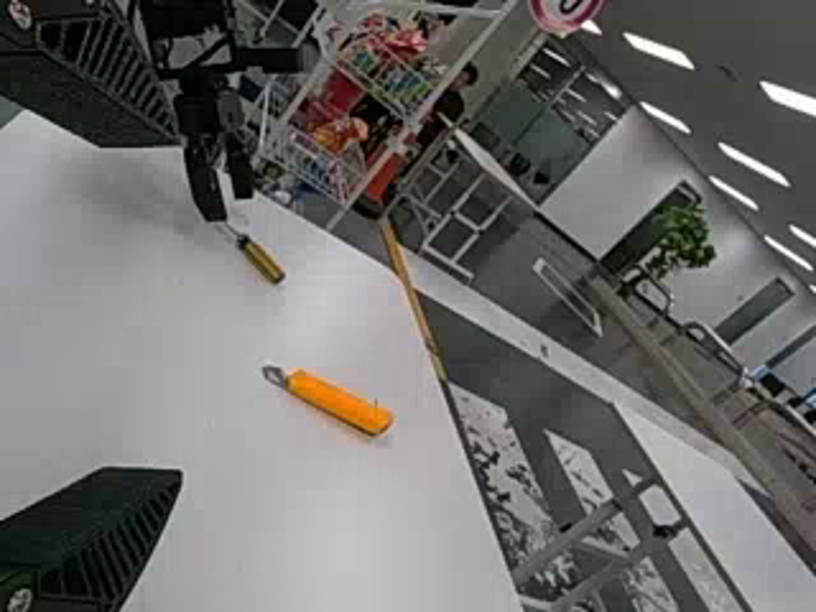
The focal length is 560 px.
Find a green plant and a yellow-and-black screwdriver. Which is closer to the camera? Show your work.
Green plant: at (682, 248), depth ~ 721.4 cm
Yellow-and-black screwdriver: at (251, 248), depth ~ 69.8 cm
Depths: 69.8 < 721.4
Answer: yellow-and-black screwdriver
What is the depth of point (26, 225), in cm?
49.1
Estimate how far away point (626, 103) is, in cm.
710.0
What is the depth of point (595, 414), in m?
3.71
